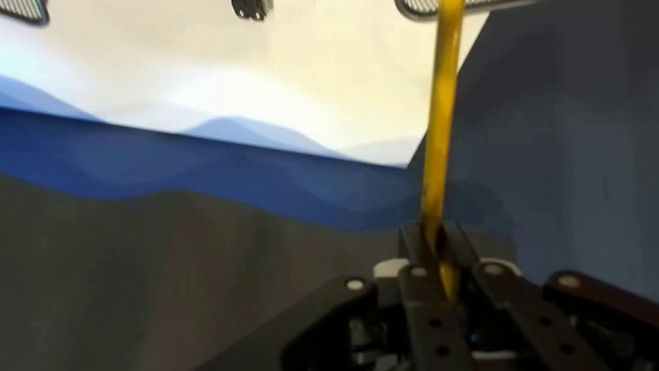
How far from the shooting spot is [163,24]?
502 mm

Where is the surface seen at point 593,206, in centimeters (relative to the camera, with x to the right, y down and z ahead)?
(41.3, 3.2, 69.6)

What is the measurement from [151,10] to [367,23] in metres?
0.225

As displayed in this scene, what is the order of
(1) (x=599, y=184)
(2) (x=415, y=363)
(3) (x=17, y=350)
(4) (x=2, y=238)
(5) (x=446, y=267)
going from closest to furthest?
(2) (x=415, y=363)
(5) (x=446, y=267)
(3) (x=17, y=350)
(4) (x=2, y=238)
(1) (x=599, y=184)

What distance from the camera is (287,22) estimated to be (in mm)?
467

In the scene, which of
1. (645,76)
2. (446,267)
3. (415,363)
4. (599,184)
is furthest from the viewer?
(645,76)

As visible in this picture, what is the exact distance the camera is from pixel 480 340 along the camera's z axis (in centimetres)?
12.2

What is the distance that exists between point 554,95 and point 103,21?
0.694m

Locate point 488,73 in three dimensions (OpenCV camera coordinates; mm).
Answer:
(279, -196, 797)

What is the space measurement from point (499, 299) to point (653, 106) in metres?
0.882

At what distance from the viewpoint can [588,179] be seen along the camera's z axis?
715mm

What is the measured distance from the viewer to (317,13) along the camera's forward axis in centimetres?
45.0

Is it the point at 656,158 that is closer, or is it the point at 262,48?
the point at 262,48

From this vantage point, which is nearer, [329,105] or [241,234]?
[241,234]

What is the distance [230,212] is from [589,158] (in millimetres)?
581

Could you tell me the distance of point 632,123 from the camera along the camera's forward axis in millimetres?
771

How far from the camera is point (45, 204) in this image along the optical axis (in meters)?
0.584

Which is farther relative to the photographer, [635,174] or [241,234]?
[635,174]

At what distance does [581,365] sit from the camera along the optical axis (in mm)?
80

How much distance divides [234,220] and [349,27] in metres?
0.255

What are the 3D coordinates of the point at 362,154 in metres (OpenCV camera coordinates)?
(0.050, -0.046, 0.684)

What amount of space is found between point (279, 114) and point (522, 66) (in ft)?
1.537

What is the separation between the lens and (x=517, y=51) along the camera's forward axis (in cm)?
82.4
